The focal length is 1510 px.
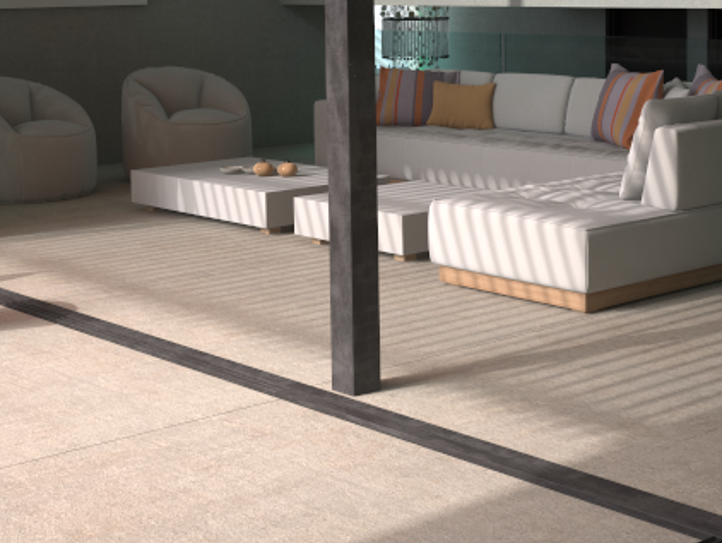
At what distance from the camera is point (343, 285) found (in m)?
5.29

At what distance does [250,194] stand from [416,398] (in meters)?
3.48

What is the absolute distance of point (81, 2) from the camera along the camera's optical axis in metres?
11.5

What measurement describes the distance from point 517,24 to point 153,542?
9.36 metres

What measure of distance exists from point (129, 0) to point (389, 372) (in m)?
6.86

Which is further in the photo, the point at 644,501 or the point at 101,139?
the point at 101,139

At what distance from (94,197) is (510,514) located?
21.0ft

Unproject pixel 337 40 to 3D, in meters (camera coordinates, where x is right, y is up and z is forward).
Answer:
(-0.08, 0.79, 5.13)

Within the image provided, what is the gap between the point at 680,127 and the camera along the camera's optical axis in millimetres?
6649

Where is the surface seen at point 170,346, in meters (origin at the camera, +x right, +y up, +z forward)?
(-0.74, -0.28, 6.09)

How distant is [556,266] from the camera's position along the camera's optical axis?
645 centimetres

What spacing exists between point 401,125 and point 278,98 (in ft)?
8.74

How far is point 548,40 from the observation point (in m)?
11.0

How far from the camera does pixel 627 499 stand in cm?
424

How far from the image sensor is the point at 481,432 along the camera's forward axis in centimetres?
489

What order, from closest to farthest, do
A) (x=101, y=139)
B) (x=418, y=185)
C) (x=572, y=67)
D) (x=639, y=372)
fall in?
1. (x=639, y=372)
2. (x=418, y=185)
3. (x=572, y=67)
4. (x=101, y=139)

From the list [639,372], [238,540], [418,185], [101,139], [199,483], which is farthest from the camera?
[101,139]

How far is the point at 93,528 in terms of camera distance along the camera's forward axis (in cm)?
424

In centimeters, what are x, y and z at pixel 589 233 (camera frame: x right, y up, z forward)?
(95, 16, 632)

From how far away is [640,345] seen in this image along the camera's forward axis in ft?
19.4

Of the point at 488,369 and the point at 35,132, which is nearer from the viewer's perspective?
the point at 488,369

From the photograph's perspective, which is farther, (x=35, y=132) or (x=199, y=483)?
(x=35, y=132)

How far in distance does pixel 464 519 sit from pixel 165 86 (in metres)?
7.25
